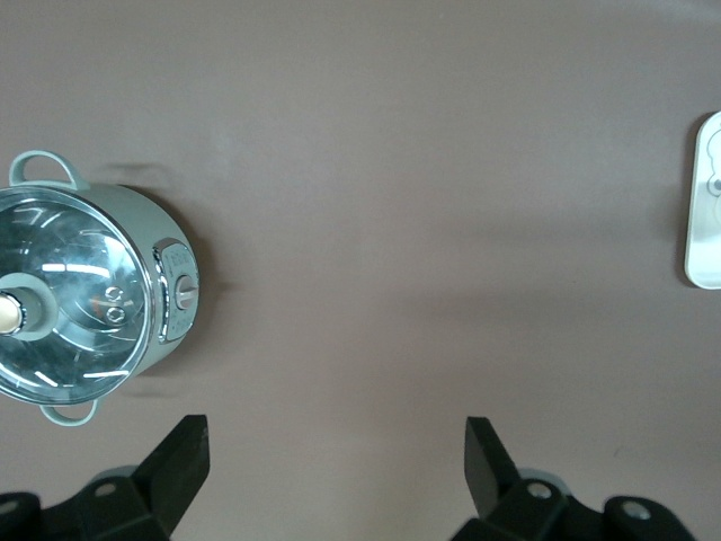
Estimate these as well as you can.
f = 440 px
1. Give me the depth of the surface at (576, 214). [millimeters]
Approximately 556 mm
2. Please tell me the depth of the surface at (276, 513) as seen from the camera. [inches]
Approximately 25.5 in
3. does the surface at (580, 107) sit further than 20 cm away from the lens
Yes
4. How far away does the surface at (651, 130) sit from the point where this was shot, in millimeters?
Approximately 534 mm
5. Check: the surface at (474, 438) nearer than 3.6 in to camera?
No
